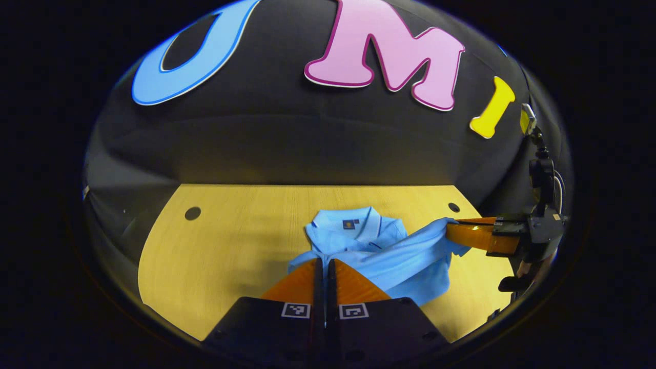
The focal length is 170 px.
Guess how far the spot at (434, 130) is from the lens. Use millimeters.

Approx. 330 mm

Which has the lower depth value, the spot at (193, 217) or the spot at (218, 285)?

The spot at (218, 285)

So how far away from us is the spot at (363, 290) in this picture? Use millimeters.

Approx. 83 mm

